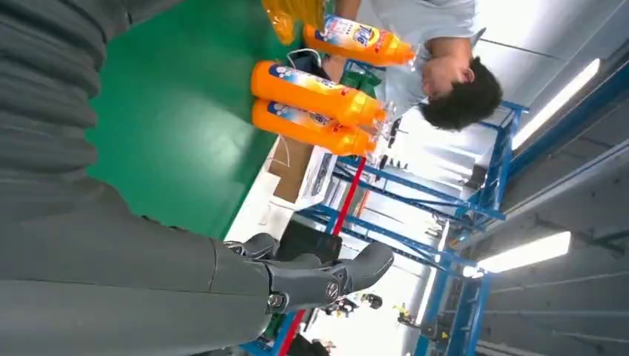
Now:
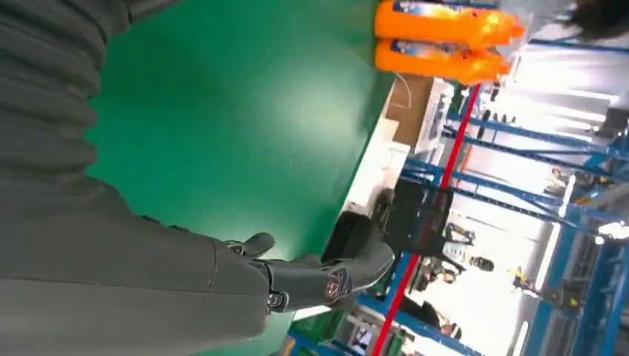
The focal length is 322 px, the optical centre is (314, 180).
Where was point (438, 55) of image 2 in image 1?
[312, 123]
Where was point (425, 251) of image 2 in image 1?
hidden
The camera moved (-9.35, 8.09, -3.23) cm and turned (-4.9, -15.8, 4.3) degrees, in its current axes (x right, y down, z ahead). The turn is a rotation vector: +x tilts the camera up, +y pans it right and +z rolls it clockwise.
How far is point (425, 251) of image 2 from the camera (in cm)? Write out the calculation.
Same point in image 1: hidden, so can't triangulate
Depth ≈ 181.1 cm
